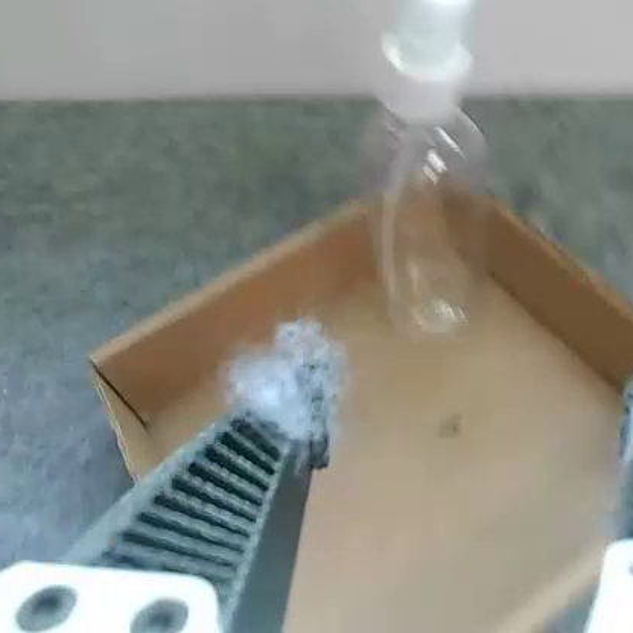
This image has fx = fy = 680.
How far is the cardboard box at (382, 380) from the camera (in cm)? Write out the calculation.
True span ≈ 15.6 cm
Edges: (259, 256), (584, 584)
Span in the image = sqrt((584 - 259)^2 + (584 - 256)^2) = 462 px
Depth = focal length * true span / span in the image = 680 * 15.6 / 462 = 23.0 cm
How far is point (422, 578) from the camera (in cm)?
21.8
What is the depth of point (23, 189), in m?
0.378
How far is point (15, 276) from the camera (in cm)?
33.7
